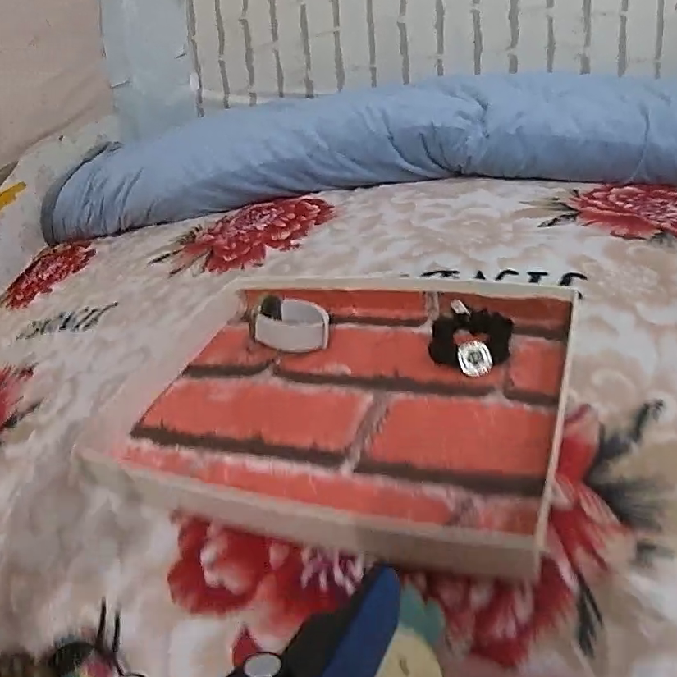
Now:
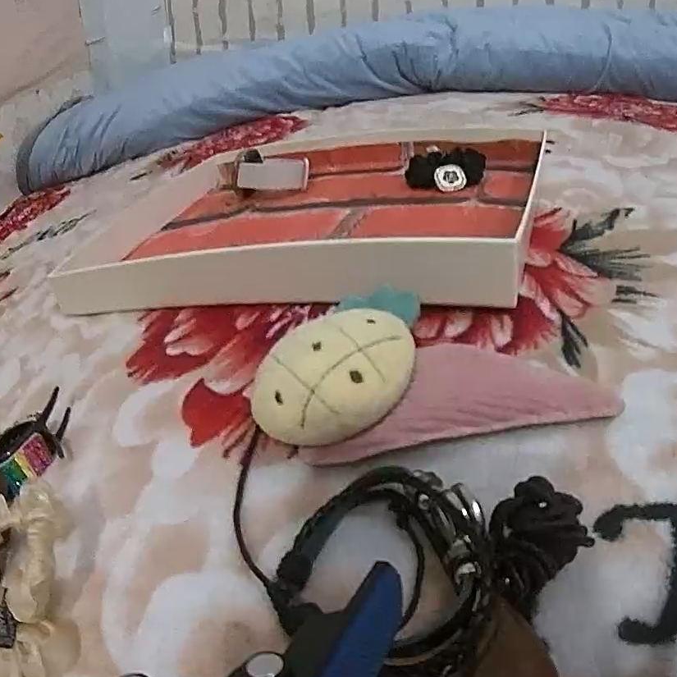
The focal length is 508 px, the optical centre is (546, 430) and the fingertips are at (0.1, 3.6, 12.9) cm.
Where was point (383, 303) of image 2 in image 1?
[410, 617]
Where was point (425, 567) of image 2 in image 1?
out of view
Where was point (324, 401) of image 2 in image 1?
out of view
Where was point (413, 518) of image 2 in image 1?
out of view
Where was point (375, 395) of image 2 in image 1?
out of view
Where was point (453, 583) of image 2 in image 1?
out of view
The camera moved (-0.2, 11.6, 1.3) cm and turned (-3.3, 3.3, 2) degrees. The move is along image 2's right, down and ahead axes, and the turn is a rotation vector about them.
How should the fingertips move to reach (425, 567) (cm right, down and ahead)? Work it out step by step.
Match in image 1: out of view, so can't triangulate
Estimated depth ~ 14.1 cm
Right of the camera ~ -3.5 cm
Down from the camera ~ 4.0 cm
From the fingertips = (right, down, depth) - fingertips = (-3.5, 4.0, 14.1) - (0.1, 3.6, 12.9) = (-3.6, 0.4, 1.2) cm
Between the fingers? maybe
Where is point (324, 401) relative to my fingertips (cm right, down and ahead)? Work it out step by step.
Match in image 1: out of view, so can't triangulate
Estimated depth ~ 14.0 cm
Right of the camera ~ -6.6 cm
Down from the camera ~ -0.9 cm
From the fingertips = (right, down, depth) - fingertips = (-6.6, -0.9, 14.0) - (0.1, 3.6, 12.9) = (-6.7, -4.5, 1.1) cm
Between the fingers? no
